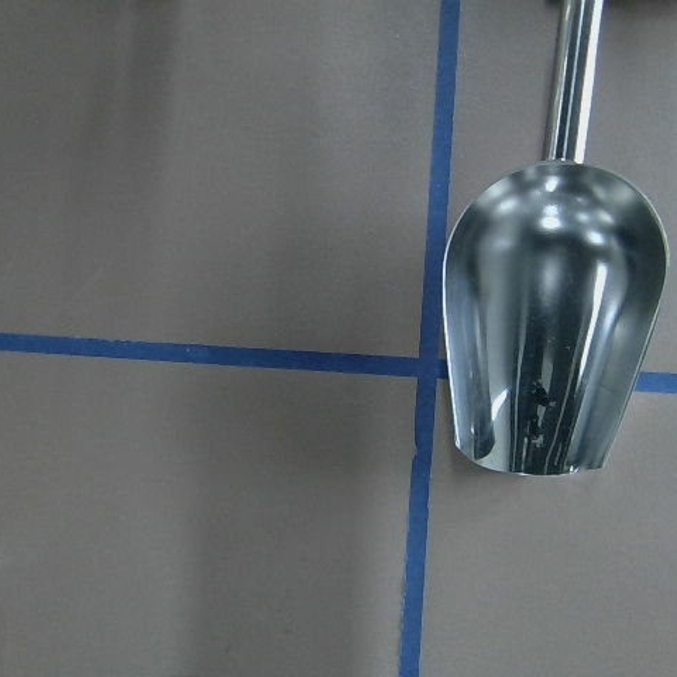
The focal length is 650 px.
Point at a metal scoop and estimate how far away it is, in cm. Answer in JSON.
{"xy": [553, 330], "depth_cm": 30.1}
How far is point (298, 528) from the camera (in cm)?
33.7
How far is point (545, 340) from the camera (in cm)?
30.2
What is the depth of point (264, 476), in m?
0.340
